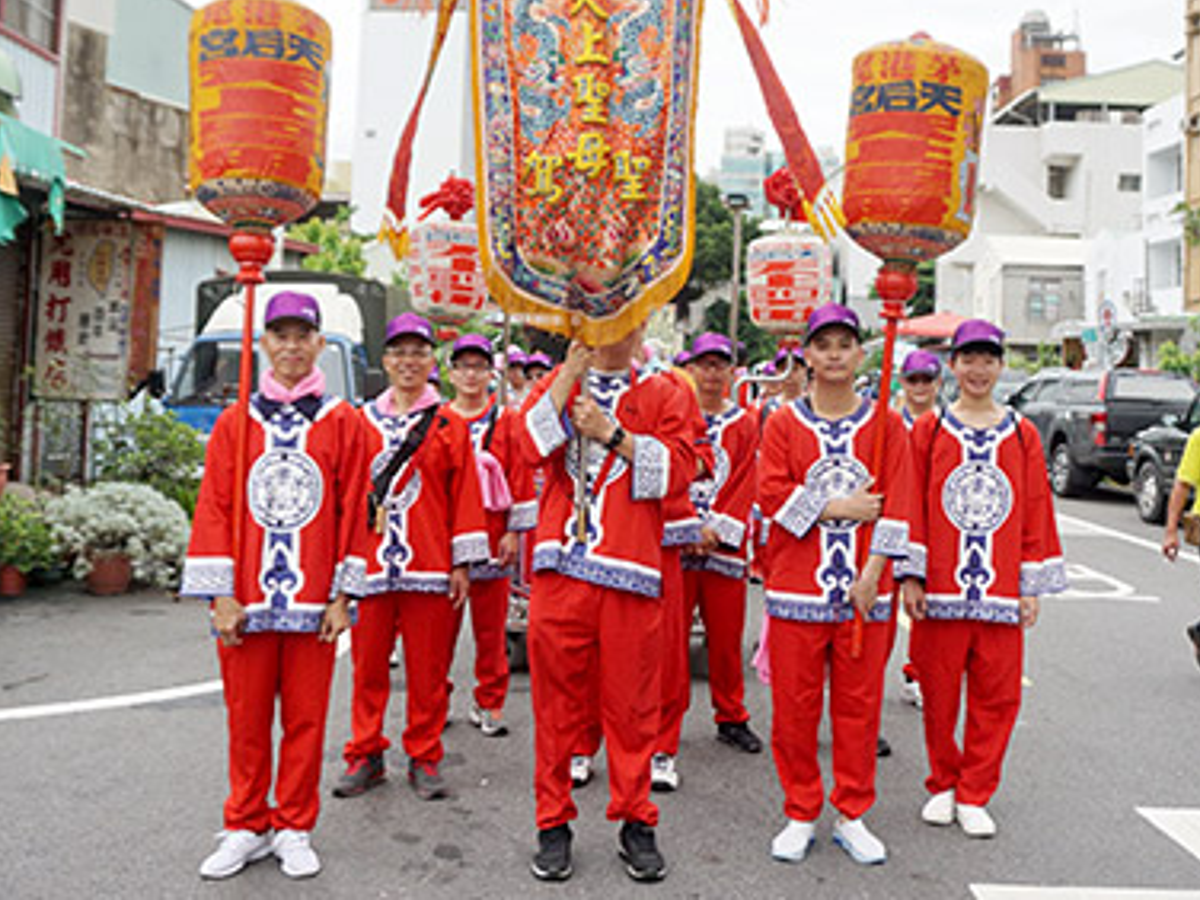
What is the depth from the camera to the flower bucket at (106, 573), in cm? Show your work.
Opposite edges: (86, 574), (132, 574)
Real size across the line of sight: about 30.3 cm
Size in the image = 132 - 86 = 46 px
Focal length: about 1210 px
Distance from the camera = focal length * real size / size in the image = 1210 * 30.3 / 46 = 797.0 cm
